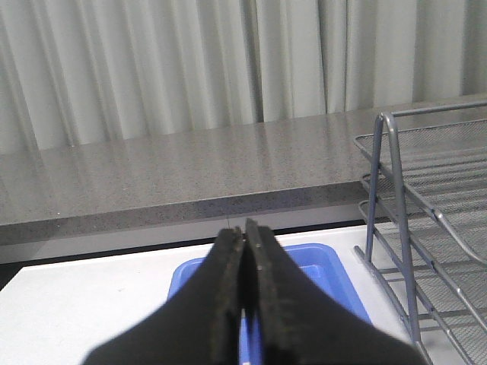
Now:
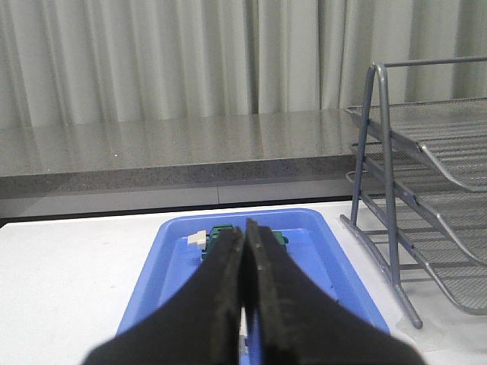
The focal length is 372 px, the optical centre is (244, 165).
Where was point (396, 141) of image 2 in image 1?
[409, 198]
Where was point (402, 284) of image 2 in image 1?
[422, 334]
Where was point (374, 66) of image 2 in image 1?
[383, 117]
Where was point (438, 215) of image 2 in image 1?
[458, 291]
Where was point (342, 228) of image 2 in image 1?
[357, 262]
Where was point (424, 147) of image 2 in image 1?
[440, 215]
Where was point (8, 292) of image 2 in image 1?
[30, 356]
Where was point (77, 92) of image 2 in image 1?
[80, 112]
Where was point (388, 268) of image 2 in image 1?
[406, 318]
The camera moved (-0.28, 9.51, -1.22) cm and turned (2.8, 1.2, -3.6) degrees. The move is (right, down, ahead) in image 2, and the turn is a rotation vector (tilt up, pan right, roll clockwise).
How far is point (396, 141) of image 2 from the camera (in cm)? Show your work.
Same point in image 1: (409, 198)
Lens distortion: small
With the camera's turn undone = (409, 198) rotated by (-2.8, -1.2, 3.6) degrees = (398, 226)
Disparity in y = 226 - 141 = 85 px
Pixels from centre = 226 - 165 = 61 px
Depth = (focal length · move down - pixels from centre · move ahead) / disparity = (372 · 9.51 - 61 · (-1.22)) / 85 = (3537.72 - (-74.42)) / 85 = 3612.14 / 85 = 42.5 cm
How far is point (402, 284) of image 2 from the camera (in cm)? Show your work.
Same point in image 1: (422, 334)
Lens distortion: small
With the camera's turn undone = (422, 334) rotated by (-2.8, -1.2, 3.6) degrees = (405, 366)
Disparity in y = 366 - 284 = 82 px
Pixels from centre = 366 - 165 = 201 px
Depth = (focal length · move down - pixels from centre · move ahead) / disparity = (372 · 9.51 - 201 · (-1.22)) / 82 = (3537.72 - (-245.22)) / 82 = 3782.94 / 82 = 46.1 cm
